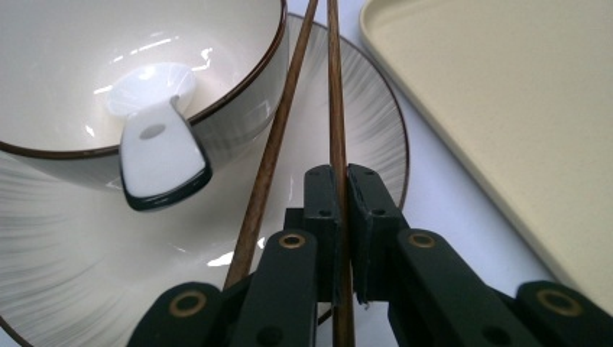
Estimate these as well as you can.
Question: is the spot at pixel (166, 158) nearer to camera compared to the spot at pixel (352, 58)
Format: JSON
Answer: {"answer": true}

Question: Which is nearest the camera out of the spot at pixel (409, 219) and the spot at pixel (357, 260)? Format: JSON
Answer: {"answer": "spot at pixel (357, 260)"}

Question: What's the depth to the spot at pixel (166, 221)? (in m) Format: JSON
Answer: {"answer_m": 0.146}

Question: From the camera, how far is the spot at pixel (430, 161)? (in m) Format: JSON
Answer: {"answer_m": 0.163}

Question: Work out how far the spot at pixel (177, 35) is from the camera's viewpoint. (in m) Format: JSON
Answer: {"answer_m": 0.156}

Question: If you measured straight from the spot at pixel (166, 158) to the spot at pixel (352, 58) with a ruler, what would you get? (in m) Format: JSON
Answer: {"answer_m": 0.124}

